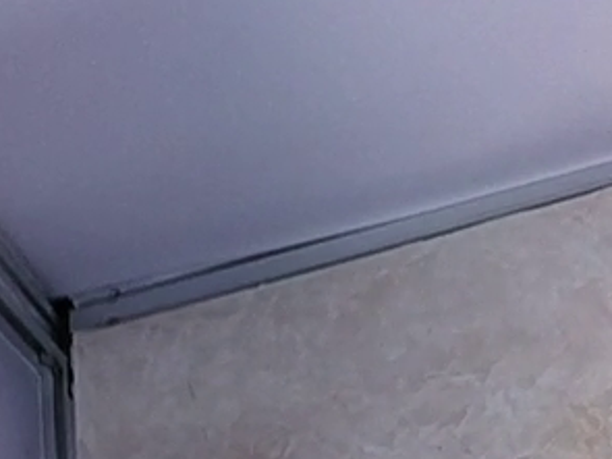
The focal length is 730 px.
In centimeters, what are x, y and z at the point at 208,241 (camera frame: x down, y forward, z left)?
(0.8, 50.0, 6.7)

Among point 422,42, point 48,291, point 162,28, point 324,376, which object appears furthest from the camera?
point 48,291

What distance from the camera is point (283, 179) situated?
0.47m

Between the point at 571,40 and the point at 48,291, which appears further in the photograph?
the point at 48,291

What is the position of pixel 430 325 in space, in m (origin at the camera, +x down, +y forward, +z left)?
(0.059, 0.444, -0.076)

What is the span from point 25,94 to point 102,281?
6.80 inches

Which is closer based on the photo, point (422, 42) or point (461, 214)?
point (422, 42)

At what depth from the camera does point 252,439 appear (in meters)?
0.42

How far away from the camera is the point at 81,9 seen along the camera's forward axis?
343mm

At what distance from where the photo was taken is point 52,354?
49.7 cm

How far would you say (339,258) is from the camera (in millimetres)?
492

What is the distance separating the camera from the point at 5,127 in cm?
38.8

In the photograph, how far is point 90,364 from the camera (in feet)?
1.54

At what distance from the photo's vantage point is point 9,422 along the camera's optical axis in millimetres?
443

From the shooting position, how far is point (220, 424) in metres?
0.43

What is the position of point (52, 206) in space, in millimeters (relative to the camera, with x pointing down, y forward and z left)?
(-14, 442, 159)

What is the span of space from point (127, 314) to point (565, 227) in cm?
30.4

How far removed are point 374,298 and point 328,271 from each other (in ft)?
0.12

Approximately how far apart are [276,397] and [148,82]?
0.647 feet

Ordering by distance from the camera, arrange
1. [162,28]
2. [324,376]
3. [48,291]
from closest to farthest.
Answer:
[162,28]
[324,376]
[48,291]

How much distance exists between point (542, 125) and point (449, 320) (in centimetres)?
14.8

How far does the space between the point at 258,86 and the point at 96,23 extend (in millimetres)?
99

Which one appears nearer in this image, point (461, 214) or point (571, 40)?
point (571, 40)
